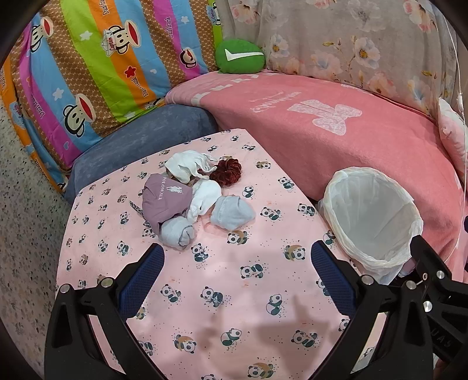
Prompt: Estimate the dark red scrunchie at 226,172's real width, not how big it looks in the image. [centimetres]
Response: A gripper closing on the dark red scrunchie at 226,172 needs an opening of about 6.3 cm.

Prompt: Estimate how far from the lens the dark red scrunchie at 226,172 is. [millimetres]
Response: From the viewpoint of this photo, the dark red scrunchie at 226,172 is 373 mm away.

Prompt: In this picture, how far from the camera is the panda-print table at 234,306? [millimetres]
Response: Looking through the camera, the panda-print table at 234,306 is about 223 mm away.

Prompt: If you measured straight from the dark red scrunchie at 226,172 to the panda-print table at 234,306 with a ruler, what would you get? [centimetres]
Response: The dark red scrunchie at 226,172 and the panda-print table at 234,306 are 25.6 cm apart.

